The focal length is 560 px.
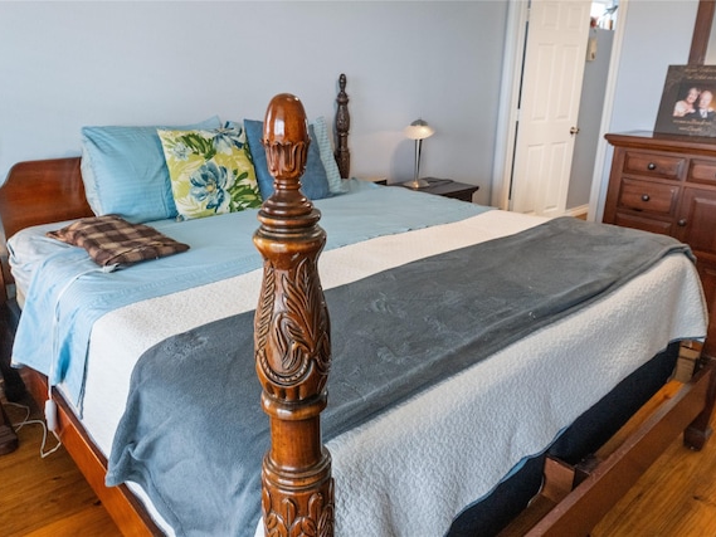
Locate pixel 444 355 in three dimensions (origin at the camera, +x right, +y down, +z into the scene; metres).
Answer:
(0.18, 0.18, 1.19)

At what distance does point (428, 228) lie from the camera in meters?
2.23

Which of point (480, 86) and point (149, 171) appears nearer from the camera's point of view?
point (149, 171)

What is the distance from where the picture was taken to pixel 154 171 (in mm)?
2188

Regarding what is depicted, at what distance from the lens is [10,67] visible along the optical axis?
2.08 m

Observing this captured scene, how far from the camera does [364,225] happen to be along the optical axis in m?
2.20

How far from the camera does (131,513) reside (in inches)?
50.6

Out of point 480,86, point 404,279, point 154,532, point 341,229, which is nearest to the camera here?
point 154,532

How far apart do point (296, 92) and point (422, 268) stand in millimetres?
1639

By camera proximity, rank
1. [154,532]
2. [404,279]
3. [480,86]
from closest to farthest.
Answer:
[154,532]
[404,279]
[480,86]

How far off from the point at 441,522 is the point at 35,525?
53.3 inches

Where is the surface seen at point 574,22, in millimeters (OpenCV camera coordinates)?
(1621, -1849, 4212)

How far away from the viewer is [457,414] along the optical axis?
107 cm

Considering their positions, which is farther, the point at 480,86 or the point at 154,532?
the point at 480,86

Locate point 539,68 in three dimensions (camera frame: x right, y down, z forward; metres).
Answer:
(1.32, -1.45, 4.08)

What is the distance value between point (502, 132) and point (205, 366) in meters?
3.50

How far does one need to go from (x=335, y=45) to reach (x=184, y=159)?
4.13 ft

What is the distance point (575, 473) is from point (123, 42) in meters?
2.29

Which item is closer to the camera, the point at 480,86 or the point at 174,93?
the point at 174,93

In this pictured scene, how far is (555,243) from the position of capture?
1995 mm

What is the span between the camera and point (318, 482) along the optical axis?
2.30 feet

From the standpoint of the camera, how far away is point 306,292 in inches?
23.9

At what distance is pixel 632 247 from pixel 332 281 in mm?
1058
